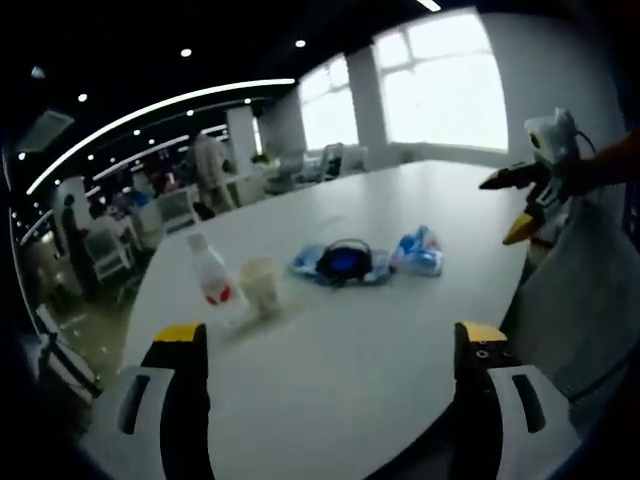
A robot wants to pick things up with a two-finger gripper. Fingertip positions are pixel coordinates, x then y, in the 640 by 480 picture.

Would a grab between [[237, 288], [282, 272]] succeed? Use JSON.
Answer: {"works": true}

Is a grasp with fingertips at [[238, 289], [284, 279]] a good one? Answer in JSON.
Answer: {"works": true}

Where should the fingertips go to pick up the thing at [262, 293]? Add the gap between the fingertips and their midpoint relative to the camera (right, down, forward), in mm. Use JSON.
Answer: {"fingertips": [[238, 291], [281, 275]], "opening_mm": 81, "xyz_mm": [-116, 79, 343]}

